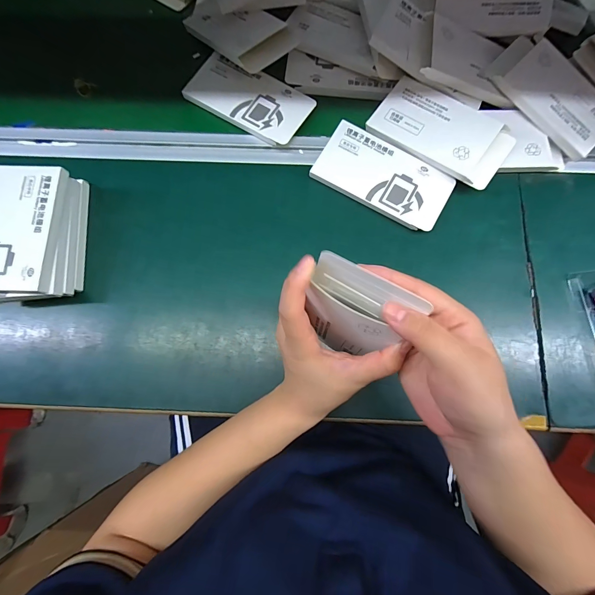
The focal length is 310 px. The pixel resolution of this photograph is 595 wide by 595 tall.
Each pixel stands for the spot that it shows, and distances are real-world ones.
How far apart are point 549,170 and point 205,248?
425 millimetres

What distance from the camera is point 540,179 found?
0.37m

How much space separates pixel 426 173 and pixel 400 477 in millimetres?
329

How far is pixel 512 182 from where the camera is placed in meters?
0.37

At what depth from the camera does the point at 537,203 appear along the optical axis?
36.6cm

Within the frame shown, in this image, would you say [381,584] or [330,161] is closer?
[381,584]

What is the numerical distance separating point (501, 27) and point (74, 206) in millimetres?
559

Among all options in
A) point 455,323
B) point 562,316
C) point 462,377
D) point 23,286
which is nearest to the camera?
point 462,377

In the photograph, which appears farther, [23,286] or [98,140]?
[98,140]

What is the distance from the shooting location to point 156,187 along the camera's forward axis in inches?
14.76

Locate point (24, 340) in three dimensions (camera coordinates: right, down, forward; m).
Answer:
(-0.302, 0.048, 0.344)

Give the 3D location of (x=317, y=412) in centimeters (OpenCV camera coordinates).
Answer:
(1.8, 9.9, 26.5)

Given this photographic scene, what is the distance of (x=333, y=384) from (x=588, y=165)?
431mm

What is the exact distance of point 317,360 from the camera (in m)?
0.24

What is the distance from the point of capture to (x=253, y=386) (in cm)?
33.2

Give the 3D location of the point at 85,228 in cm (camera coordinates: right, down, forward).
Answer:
(-25.1, -8.1, 36.6)

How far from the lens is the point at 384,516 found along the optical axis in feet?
0.77

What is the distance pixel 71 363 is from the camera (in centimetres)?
34.1

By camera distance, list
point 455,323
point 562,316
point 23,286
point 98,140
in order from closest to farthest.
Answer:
point 455,323 → point 23,286 → point 562,316 → point 98,140

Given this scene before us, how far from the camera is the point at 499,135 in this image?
0.35m

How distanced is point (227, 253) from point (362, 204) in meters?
0.17

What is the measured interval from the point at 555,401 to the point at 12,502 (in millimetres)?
1366

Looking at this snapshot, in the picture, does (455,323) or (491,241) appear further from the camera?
(491,241)
